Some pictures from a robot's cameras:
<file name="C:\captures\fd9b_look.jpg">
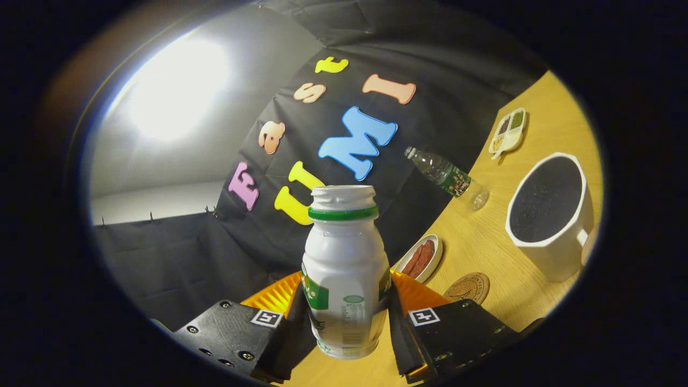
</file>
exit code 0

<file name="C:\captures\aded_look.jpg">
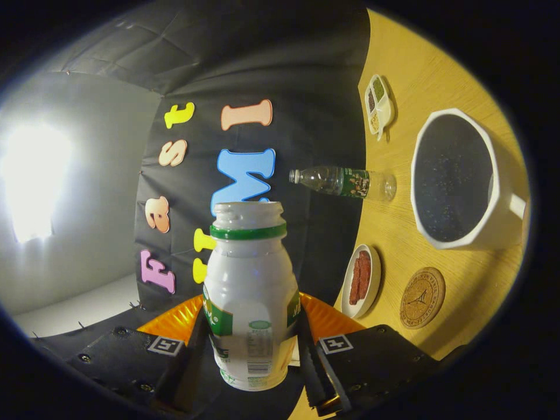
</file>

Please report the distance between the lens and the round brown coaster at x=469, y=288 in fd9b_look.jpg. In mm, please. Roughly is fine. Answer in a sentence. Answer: The depth is 173 mm.
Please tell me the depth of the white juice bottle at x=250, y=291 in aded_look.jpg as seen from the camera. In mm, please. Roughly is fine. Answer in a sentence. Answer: The camera is 83 mm from the white juice bottle at x=250, y=291 in aded_look.jpg.
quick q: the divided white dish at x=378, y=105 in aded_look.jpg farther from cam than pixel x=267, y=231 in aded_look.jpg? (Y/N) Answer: Y
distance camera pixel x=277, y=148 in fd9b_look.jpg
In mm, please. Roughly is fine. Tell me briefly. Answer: About 945 mm.
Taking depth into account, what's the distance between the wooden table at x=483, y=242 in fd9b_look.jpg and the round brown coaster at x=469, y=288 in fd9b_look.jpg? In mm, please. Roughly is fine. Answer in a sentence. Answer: That's roughly 95 mm.
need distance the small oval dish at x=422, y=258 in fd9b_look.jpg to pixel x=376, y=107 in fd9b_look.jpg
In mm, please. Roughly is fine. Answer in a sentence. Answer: My estimate is 763 mm.
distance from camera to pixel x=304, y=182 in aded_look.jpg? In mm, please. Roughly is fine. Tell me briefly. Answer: Somewhere near 375 mm.
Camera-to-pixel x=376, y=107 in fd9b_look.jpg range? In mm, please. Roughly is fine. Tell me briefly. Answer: Close to 731 mm.
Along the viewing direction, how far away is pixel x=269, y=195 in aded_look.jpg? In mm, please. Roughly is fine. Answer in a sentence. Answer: That's 759 mm.
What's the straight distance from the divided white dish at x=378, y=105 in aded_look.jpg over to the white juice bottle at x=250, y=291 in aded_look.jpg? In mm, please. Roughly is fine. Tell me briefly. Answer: 496 mm
